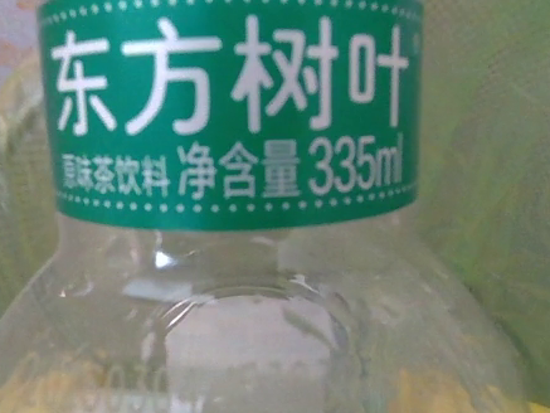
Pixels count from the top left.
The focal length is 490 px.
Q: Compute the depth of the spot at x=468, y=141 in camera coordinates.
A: 22.3 cm
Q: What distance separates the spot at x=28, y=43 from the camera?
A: 40.0 cm
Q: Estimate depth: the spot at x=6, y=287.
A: 15.3 cm
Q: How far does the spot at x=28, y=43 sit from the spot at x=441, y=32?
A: 35.6 cm
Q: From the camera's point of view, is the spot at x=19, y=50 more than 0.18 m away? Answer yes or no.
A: yes
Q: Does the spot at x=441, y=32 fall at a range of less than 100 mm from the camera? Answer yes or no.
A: no
